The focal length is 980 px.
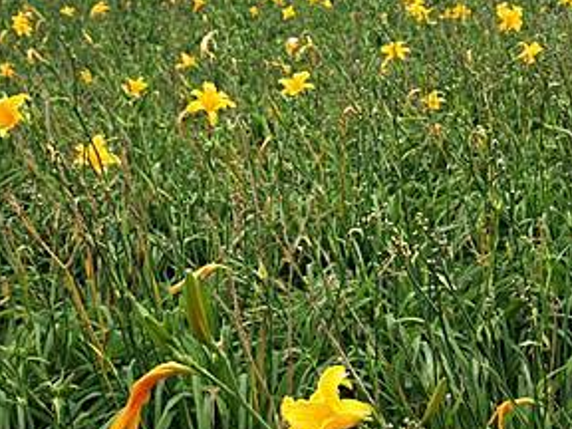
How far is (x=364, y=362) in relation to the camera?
226 cm

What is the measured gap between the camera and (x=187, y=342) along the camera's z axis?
214 centimetres

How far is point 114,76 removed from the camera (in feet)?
14.4

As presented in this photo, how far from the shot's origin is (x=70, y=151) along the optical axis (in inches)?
118

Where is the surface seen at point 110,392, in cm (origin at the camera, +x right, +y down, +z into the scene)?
(-36, 36, 207)

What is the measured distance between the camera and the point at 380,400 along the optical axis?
2160mm

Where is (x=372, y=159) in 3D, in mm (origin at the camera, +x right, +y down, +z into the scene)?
(276, -174, 3110)

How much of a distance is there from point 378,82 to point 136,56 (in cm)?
190

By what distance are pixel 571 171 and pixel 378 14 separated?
263cm

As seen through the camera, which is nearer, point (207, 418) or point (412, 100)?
point (207, 418)

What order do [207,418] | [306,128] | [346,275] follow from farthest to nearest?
[306,128], [346,275], [207,418]

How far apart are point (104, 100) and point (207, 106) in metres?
1.55

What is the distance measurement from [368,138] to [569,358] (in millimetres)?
1264

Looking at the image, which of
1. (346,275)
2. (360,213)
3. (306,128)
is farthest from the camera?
(306,128)

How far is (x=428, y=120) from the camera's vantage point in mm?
3190

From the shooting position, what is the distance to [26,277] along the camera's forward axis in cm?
238

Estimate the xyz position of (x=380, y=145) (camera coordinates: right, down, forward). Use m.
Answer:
(0.31, -0.22, 3.16)

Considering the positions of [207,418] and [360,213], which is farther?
[360,213]

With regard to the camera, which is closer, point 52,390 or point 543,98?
point 52,390

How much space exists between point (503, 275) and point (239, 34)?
2.99 metres

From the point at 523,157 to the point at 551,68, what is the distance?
0.78m

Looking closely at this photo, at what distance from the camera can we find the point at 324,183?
2949 mm

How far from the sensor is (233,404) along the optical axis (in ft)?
6.53
